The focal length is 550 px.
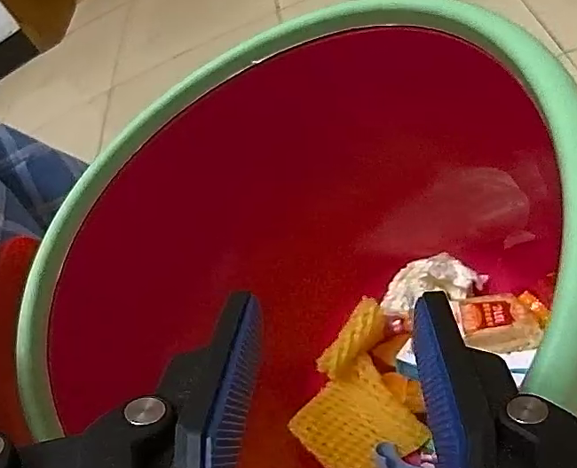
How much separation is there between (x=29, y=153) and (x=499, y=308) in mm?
474

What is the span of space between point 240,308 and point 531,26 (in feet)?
3.241

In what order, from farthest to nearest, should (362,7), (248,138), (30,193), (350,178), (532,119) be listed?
1. (30,193)
2. (350,178)
3. (248,138)
4. (362,7)
5. (532,119)

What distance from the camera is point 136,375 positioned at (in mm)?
273

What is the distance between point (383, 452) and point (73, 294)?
0.219 m

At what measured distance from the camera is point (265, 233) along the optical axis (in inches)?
13.24

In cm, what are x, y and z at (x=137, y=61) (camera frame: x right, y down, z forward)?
(-41.9, -45.6, 140.2)

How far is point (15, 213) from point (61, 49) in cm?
145.0

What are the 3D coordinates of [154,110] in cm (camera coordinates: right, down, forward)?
(-7.0, -6.2, 27.4)

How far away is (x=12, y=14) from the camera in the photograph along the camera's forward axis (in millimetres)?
1623

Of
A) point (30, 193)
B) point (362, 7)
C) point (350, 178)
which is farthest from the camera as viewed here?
point (30, 193)

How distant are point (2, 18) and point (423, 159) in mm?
1863

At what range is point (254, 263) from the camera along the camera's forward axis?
343 millimetres

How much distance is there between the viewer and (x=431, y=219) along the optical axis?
343 millimetres

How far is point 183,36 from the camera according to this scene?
4.477 feet

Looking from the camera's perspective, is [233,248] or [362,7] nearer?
[362,7]

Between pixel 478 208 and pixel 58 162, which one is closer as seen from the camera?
pixel 478 208

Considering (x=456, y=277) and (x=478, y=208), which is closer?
(x=478, y=208)

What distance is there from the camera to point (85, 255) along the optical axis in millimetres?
262

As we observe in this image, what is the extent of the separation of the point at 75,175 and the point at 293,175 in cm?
36.4

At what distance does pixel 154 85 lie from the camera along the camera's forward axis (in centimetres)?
129.2

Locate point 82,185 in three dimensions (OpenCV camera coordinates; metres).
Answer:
(-0.105, -0.022, 0.265)

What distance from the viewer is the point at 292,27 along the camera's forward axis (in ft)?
0.808
